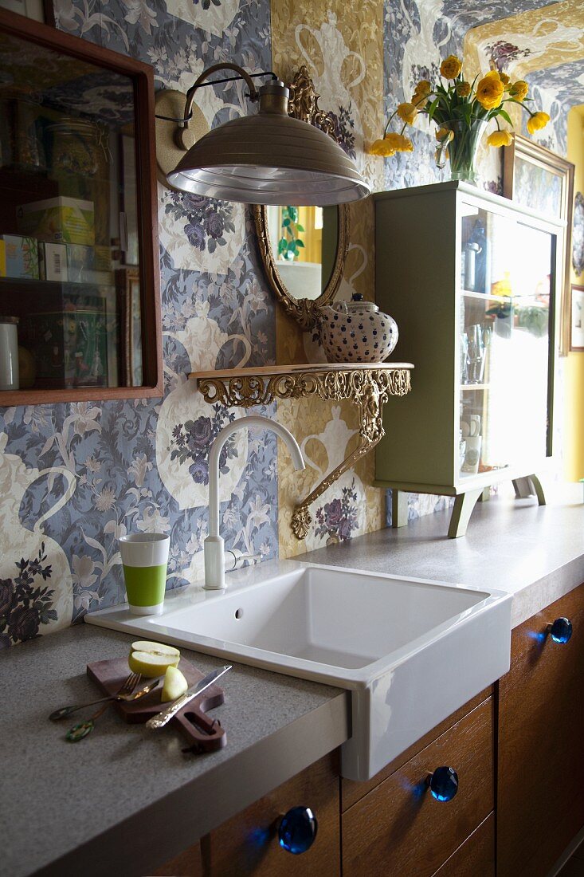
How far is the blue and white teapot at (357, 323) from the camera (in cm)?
180.3
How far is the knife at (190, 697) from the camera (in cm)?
102.3
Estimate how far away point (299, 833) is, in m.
0.979
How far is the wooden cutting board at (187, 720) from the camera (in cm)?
102.3
